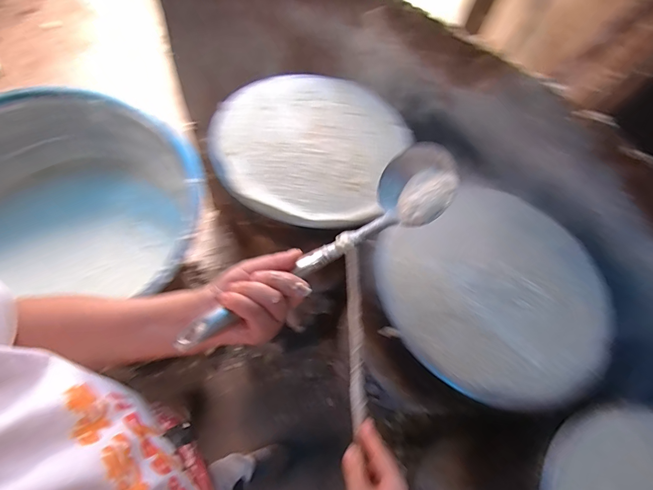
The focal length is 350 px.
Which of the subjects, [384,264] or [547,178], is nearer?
[384,264]

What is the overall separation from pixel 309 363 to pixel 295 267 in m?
1.072

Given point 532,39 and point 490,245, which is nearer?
point 490,245

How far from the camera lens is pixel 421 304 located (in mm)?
535

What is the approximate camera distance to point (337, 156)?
2.146 feet

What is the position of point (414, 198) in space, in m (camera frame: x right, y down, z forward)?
(0.101, -0.054, 0.403)

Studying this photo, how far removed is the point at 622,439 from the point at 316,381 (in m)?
0.959

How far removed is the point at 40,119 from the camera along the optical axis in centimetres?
80.5

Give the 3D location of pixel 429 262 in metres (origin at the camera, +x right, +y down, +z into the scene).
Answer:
(0.167, 0.029, 0.565)

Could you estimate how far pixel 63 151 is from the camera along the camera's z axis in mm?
862

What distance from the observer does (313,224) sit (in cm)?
59.6

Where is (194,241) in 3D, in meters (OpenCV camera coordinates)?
(-0.259, -0.007, 0.685)

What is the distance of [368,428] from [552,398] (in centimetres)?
28.6

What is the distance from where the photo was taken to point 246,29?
917 mm

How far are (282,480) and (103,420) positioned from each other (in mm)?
1114

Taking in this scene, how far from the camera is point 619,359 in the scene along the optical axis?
1.765 ft

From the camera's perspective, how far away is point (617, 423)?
510mm

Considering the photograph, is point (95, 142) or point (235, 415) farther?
point (235, 415)

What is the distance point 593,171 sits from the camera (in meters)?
0.594

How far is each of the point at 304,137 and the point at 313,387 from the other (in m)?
0.974

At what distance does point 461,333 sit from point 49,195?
0.992m

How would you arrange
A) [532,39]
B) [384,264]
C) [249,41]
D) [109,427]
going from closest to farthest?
1. [109,427]
2. [384,264]
3. [249,41]
4. [532,39]

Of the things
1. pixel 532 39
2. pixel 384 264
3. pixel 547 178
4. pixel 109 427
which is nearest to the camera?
pixel 109 427
